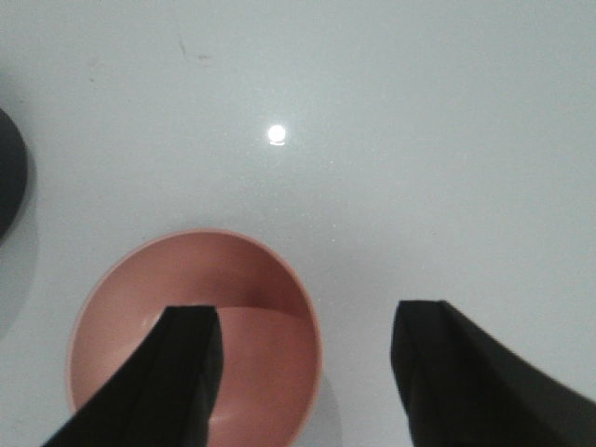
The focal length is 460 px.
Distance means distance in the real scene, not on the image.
How far is the spot at pixel column 563, row 272 from the spot at pixel column 584, row 193? Roughly is fine.
6 centimeters.
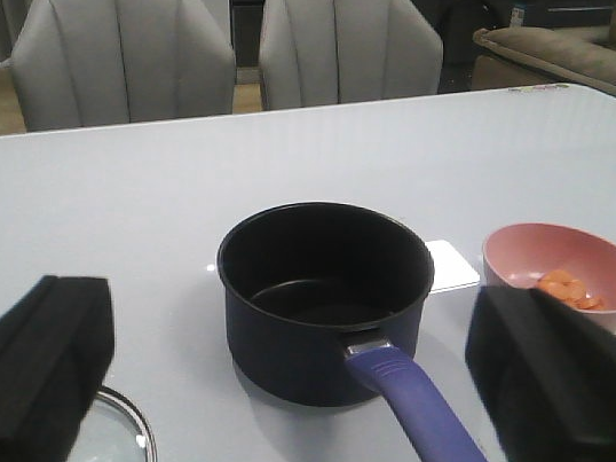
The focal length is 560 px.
How far is the spot at pixel column 287, row 228 from the spot at pixel column 486, row 436? Roughly is fine.
23 centimeters.
